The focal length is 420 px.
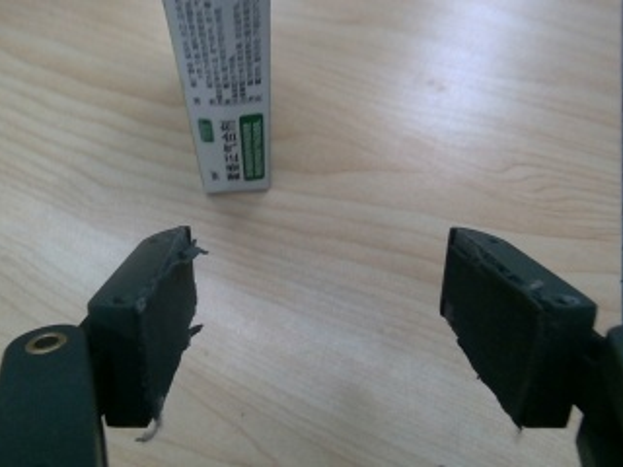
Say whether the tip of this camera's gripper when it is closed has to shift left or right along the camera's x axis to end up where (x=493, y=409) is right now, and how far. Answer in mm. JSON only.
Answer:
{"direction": "right", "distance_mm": 59}

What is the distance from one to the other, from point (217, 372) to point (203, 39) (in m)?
0.102

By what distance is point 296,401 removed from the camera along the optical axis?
5.43 inches

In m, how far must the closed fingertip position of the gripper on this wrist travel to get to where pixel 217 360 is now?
0.058

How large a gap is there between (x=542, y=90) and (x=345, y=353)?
7.32 inches

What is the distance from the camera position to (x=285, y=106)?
207 millimetres

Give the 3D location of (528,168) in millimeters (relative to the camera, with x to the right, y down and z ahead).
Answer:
(101, -31, 204)

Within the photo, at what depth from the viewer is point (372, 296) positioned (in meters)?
0.160

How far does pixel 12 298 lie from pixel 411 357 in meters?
0.143

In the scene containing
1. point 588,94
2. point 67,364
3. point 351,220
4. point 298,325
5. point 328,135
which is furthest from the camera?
point 588,94

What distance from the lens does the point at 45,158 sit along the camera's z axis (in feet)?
0.575

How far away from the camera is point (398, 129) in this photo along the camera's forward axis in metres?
0.208

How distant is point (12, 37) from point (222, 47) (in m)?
0.172

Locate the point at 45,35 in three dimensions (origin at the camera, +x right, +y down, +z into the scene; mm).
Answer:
(-141, -105, 215)

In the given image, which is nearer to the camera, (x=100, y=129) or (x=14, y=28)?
(x=100, y=129)

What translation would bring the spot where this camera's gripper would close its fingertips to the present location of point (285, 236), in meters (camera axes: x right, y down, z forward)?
(-0.012, -0.005, 0.057)

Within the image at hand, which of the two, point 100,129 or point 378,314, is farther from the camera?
point 100,129

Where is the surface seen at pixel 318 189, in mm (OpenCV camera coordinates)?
(3, -19, 183)

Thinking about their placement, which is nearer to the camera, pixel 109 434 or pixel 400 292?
pixel 109 434

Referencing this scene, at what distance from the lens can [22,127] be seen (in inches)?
7.18

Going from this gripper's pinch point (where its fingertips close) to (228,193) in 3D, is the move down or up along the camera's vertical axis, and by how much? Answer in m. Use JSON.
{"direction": "up", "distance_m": 0.023}

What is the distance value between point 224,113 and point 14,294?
0.099 meters

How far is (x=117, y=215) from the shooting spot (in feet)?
0.543

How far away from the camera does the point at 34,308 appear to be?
0.467 feet

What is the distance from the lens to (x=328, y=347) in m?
0.149

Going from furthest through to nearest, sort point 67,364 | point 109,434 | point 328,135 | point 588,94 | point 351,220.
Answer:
1. point 588,94
2. point 328,135
3. point 351,220
4. point 109,434
5. point 67,364

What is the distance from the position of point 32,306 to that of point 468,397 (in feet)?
0.506
